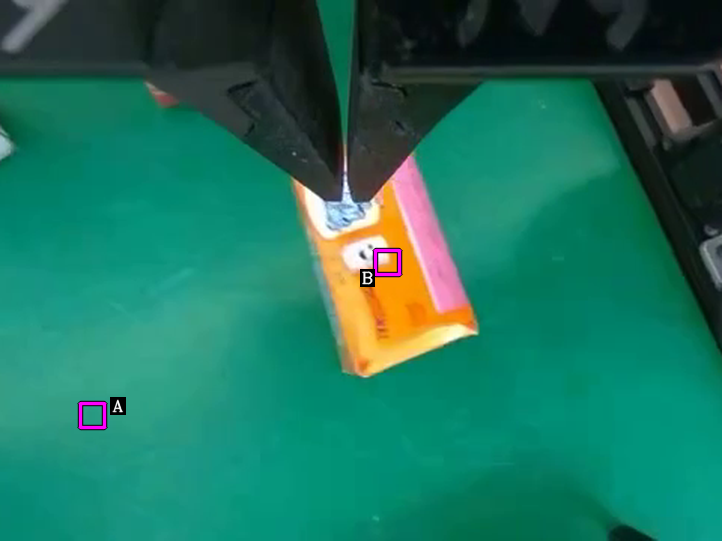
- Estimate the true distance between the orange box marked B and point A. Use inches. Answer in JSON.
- {"result_in": 7.8}
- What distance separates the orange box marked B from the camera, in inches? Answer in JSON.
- {"result_in": 6.0}
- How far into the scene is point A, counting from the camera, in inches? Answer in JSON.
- {"result_in": 10.3}
